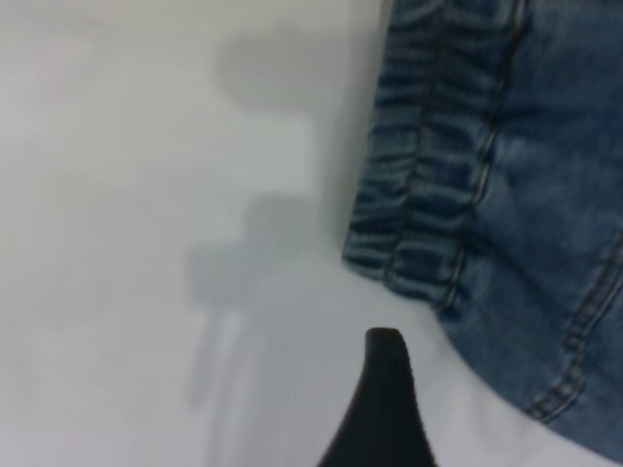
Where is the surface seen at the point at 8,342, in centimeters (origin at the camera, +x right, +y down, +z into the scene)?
(-12.2, 4.0, 23.6)

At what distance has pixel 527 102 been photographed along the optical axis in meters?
0.205

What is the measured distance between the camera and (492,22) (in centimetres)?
19.7

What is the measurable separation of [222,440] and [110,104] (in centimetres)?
13.9

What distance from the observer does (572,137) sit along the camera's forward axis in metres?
0.207

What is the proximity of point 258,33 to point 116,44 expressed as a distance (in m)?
0.051

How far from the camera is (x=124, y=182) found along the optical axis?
0.735ft

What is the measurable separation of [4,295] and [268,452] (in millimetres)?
121

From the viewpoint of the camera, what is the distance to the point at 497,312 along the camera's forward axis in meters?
0.223

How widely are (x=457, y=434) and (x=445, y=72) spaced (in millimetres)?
142

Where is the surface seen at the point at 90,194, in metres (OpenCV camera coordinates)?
(-0.085, -0.018, 0.225)

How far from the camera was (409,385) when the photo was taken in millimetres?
103

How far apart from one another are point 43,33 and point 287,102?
90mm

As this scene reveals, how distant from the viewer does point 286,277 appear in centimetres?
23.0

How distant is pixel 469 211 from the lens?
21.5cm

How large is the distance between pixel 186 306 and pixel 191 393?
3.6 cm

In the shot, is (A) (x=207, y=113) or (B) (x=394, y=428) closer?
(B) (x=394, y=428)

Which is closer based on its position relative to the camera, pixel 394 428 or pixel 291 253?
pixel 394 428

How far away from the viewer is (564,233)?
0.215 m

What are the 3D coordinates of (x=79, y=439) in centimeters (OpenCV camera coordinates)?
(-9.7, 8.1, 24.5)
